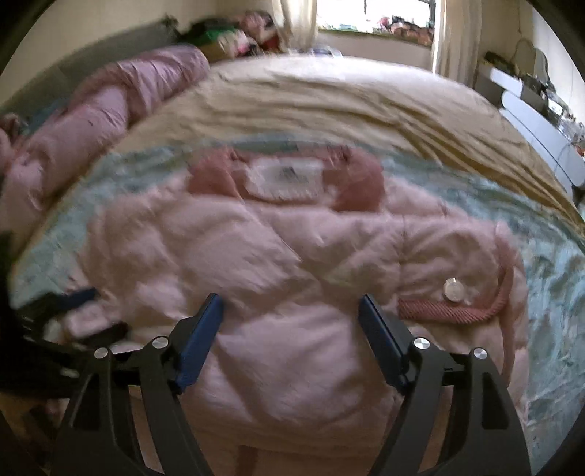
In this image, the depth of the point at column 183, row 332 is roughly 79 millimeters.
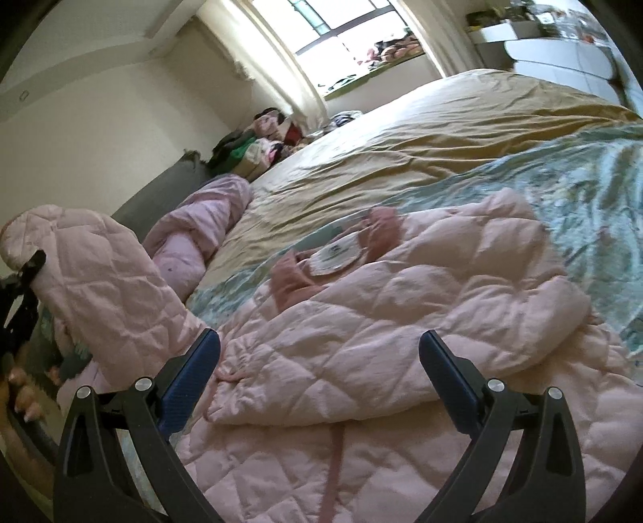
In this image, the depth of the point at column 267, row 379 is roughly 245 millimeters.
